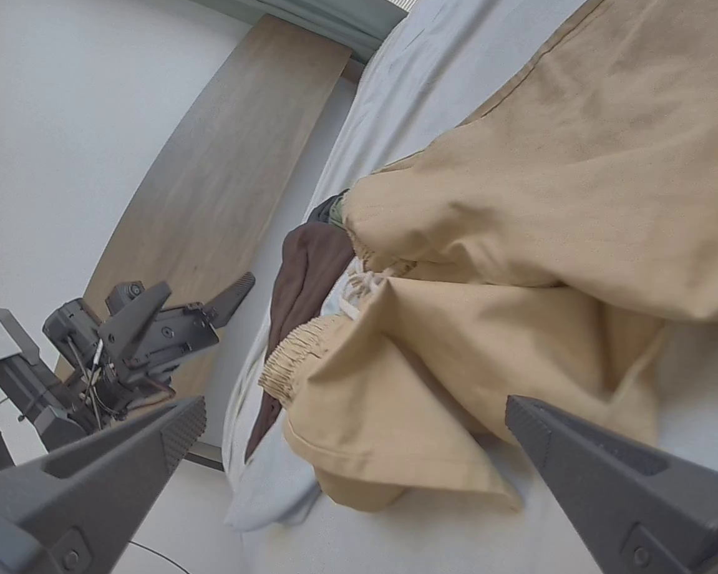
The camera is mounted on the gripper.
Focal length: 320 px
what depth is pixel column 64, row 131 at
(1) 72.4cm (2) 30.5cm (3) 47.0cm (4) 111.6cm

1

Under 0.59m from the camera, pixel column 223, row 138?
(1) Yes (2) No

2

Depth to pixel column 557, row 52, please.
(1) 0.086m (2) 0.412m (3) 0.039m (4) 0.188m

4

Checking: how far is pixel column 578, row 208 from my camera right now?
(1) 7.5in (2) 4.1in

2

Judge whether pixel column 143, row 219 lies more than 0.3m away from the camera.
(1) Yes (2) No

1

